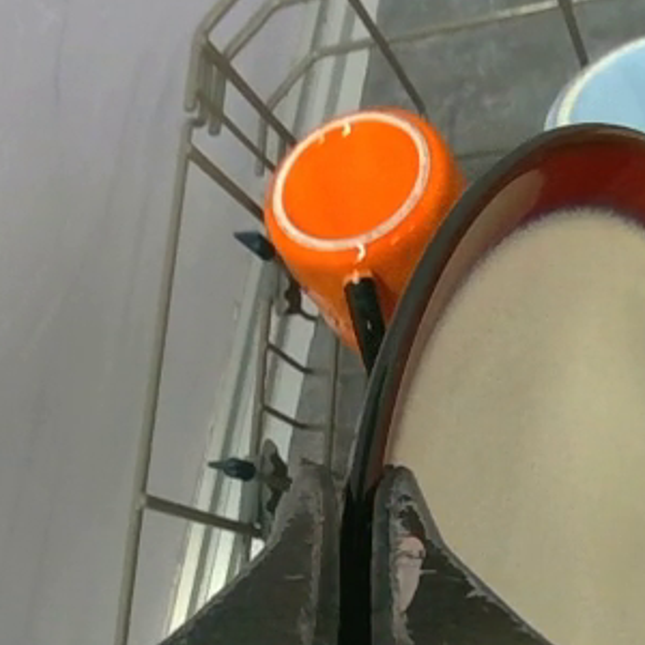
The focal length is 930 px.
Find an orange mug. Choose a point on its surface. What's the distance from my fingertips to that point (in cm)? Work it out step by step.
Where the fingertips would meet: pixel (361, 483), depth ≈ 14.9 cm
Orange mug: pixel (368, 175), depth ≈ 38.3 cm
Ahead = object depth - fingertip depth = 38.3 - 14.9 = 23.4 cm
Right of the fingertips ≈ 0.0 cm
Down from the fingertips ≈ -9.7 cm
Distance = √(ahead² + right² + down²) = √(23.4² + 0.0² + (-9.7)²) = 25.3 cm
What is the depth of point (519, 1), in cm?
53.0
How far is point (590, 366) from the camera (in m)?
0.20
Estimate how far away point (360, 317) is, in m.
0.37
